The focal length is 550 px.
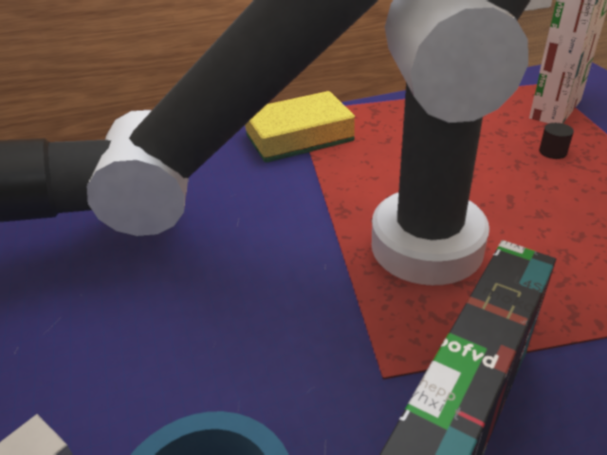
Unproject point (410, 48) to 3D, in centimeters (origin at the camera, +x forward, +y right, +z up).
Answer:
(34.4, 6.8, 11.3)

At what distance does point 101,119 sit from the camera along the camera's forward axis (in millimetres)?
828

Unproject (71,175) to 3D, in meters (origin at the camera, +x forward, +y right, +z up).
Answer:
(0.439, -0.181, 0.040)

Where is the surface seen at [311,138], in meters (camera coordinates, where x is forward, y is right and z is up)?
(0.619, 0.009, 0.100)

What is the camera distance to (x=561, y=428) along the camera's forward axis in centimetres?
35.2

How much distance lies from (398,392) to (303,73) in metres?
0.622

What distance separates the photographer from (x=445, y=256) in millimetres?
433

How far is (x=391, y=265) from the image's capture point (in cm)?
45.9

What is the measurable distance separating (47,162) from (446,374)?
33.6 cm

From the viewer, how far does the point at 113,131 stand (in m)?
0.478

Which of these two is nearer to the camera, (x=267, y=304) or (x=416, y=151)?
(x=416, y=151)

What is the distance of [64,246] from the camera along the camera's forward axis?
526mm

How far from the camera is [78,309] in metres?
0.462

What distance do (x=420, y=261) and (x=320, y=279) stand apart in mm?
89

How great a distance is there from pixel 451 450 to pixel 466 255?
0.700 feet

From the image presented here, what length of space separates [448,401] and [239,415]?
12.3 centimetres

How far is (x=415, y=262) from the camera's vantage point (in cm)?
43.9

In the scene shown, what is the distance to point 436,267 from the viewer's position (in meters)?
0.438

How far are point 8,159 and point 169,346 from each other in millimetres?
185
